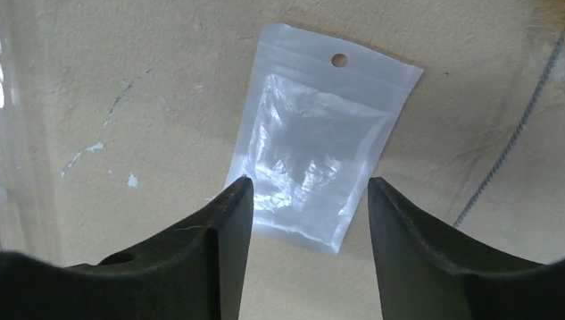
Q1. From pixel (x=169, y=146), how far is pixel (x=550, y=250)?
a: 7.2 inches b: 11.3 inches
A1. a

Q2. Distance of pixel (x=169, y=146) from the lens?
a: 3.5 inches b: 6.8 inches
A2. b

Q3. I need to know which of pixel (x=241, y=197) and pixel (x=171, y=149) is farther from the camera.
a: pixel (x=171, y=149) b: pixel (x=241, y=197)
A3. a

Q4. depth of pixel (x=46, y=236)
a: 8.4 inches b: 15.9 inches
A4. a

